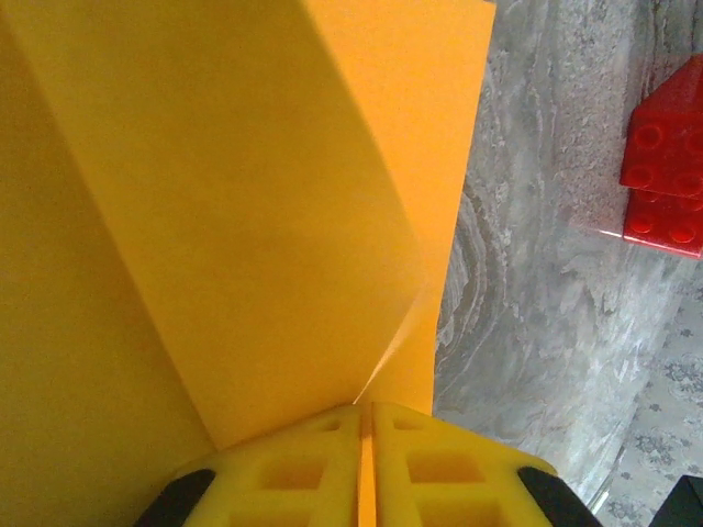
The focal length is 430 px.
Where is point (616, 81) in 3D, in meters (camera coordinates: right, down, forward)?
(0.086, -0.060, 0.141)

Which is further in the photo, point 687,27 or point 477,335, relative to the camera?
point 687,27

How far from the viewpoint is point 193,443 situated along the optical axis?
0.065 metres

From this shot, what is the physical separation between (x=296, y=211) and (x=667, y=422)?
721 millimetres

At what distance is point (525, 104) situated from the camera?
0.338ft

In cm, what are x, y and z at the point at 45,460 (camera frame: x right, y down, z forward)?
(-3.7, 2.3, 5.0)

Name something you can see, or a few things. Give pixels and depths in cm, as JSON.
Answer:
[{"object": "red block", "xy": [666, 165], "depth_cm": 16.0}, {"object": "paper", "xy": [253, 209], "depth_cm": 5.9}]

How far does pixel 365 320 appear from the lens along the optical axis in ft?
0.274

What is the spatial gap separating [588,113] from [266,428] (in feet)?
0.423

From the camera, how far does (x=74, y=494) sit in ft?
0.177

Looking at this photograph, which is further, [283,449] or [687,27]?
[687,27]

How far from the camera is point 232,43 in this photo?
0.163ft

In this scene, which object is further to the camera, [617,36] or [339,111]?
[617,36]

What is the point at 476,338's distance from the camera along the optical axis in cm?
12.6

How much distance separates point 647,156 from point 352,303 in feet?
0.484

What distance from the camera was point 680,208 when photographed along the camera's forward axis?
0.592 feet

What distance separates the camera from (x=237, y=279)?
0.200 ft
